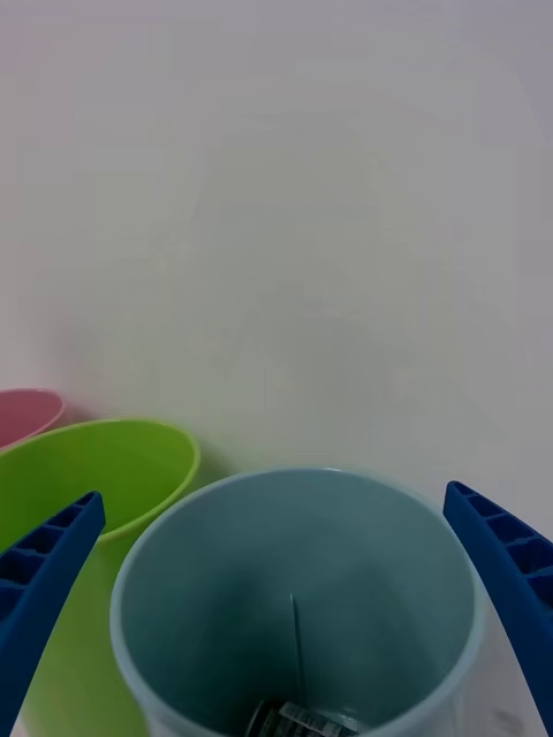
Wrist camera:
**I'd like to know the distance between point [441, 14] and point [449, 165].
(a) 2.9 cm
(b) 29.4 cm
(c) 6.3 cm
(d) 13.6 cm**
(c)

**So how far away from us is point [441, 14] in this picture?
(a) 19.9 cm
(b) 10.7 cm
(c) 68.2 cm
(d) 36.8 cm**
(a)

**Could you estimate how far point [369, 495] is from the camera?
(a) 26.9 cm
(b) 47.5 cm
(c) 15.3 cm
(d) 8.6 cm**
(a)

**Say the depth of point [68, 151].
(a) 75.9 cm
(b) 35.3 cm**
(b)

